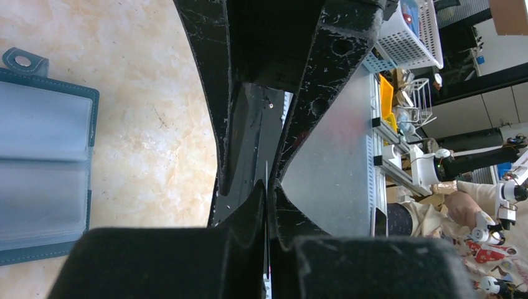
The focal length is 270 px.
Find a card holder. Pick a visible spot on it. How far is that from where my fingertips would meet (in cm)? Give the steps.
Where the fingertips would meet: at (268, 184), depth: about 14.9 cm
Card holder: at (48, 106), depth: about 24.0 cm
Ahead = object depth - fingertip depth = 24.0 - 14.9 = 9.1 cm
Right of the fingertips: about -19.8 cm
Down from the fingertips: about -5.8 cm
Distance = sqrt(ahead^2 + right^2 + down^2) = sqrt(9.1^2 + (-19.8)^2 + (-5.8)^2) = 22.5 cm
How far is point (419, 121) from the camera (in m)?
3.627
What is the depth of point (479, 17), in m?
4.146
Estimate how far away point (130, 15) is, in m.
0.328
